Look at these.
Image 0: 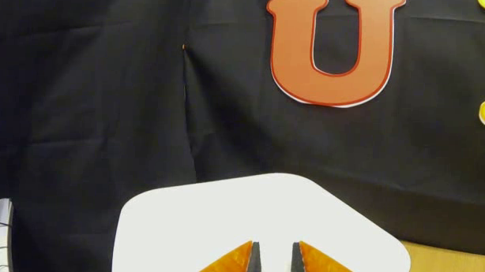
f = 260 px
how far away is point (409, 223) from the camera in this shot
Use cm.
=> 41.2 cm.
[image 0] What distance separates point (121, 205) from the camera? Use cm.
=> 68.2 cm.
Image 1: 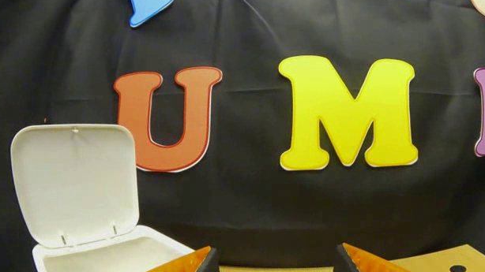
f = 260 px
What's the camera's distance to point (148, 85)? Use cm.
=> 61.9 cm.
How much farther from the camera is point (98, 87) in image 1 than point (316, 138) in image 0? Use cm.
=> 13.3 cm.
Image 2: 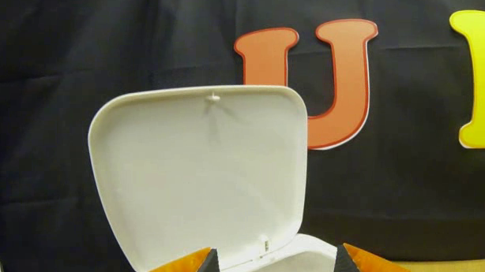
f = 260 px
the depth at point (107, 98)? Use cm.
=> 57.7 cm.
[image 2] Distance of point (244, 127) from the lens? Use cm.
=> 19.8 cm.
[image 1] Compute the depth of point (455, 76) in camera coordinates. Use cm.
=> 47.3 cm.
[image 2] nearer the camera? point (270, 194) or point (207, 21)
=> Point (270, 194).
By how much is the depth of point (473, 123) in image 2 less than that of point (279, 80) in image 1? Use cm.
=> 26.9 cm.
